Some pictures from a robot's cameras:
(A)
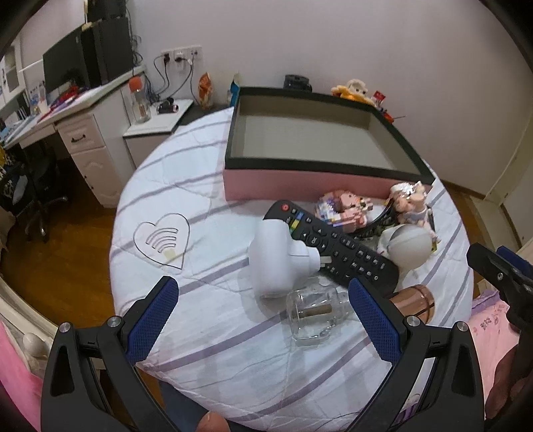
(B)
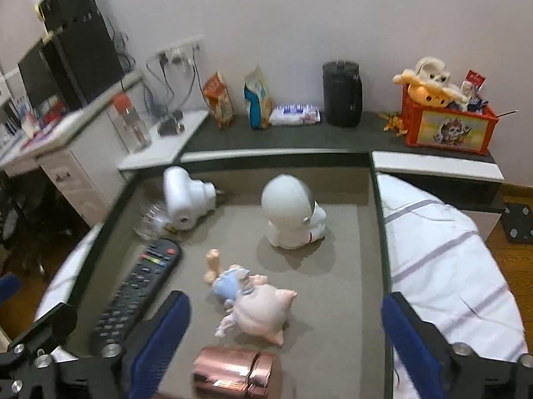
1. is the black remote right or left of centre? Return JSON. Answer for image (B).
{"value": "left"}
